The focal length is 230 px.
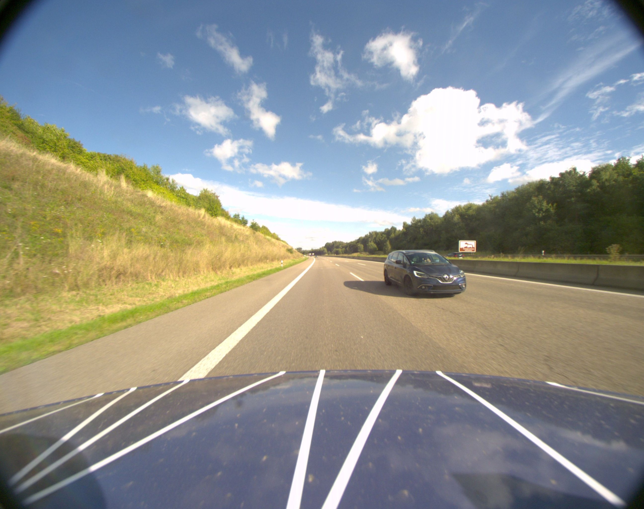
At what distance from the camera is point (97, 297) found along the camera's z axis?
8.03m

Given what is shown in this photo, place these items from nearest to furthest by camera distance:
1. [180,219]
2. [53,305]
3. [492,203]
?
[53,305]
[180,219]
[492,203]

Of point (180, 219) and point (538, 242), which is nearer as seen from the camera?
point (180, 219)

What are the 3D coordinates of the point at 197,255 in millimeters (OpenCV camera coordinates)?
(-9657, -118, 17316)

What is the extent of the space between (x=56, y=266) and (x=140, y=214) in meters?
12.2

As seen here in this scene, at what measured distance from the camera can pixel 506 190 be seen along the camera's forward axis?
6095cm

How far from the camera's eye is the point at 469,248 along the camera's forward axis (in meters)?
49.2

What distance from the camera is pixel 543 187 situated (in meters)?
49.7

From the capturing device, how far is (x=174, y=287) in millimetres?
11728

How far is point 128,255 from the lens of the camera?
11.5 meters

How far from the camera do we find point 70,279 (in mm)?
7673

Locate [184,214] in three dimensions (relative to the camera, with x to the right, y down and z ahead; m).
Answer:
(-16.50, -5.11, 26.92)

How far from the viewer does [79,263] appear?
8615mm

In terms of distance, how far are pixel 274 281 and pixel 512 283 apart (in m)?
13.0

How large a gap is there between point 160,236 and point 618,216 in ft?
212

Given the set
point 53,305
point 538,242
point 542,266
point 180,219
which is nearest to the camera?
point 53,305

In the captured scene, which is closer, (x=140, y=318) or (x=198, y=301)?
(x=140, y=318)

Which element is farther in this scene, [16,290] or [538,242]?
[538,242]

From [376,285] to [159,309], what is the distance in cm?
920

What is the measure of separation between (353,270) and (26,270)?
1927 cm

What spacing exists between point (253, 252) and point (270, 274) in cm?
917

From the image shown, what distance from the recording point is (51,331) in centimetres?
571

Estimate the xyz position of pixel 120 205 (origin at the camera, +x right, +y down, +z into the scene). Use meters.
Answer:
(-14.89, -3.77, 16.60)
